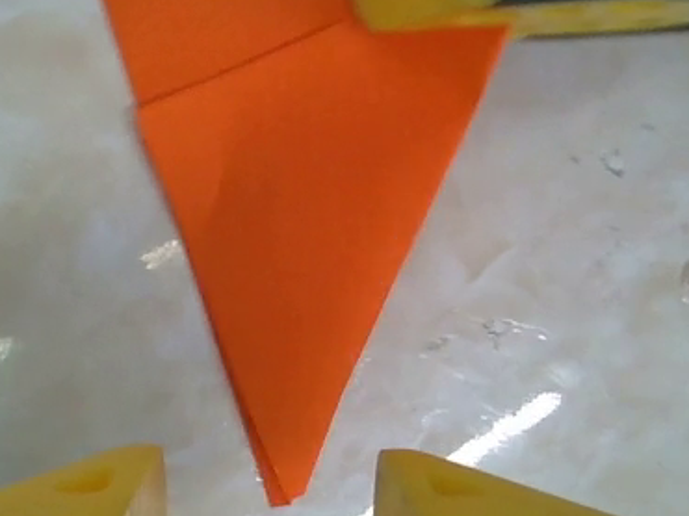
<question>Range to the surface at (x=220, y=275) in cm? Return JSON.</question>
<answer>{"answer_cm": 16}</answer>
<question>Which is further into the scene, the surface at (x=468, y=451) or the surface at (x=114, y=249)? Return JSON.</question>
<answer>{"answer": "surface at (x=468, y=451)"}</answer>
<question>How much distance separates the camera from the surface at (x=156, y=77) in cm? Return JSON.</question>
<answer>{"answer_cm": 16}</answer>
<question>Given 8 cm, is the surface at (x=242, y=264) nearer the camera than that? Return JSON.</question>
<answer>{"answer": false}</answer>
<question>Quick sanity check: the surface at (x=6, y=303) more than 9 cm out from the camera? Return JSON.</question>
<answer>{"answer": true}</answer>
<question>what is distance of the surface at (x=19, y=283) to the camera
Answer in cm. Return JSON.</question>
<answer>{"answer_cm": 15}</answer>
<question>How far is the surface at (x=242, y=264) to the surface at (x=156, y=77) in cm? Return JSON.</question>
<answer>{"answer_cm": 5}</answer>
